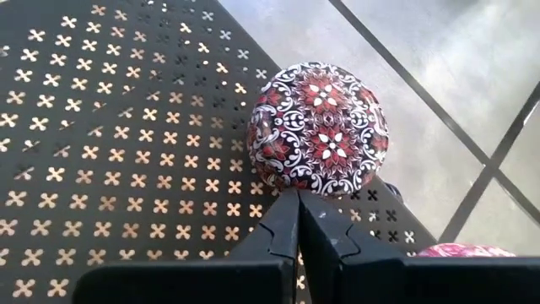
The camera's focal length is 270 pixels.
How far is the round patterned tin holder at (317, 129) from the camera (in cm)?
11.8
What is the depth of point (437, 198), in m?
1.393
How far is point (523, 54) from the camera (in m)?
2.000
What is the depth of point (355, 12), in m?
1.660
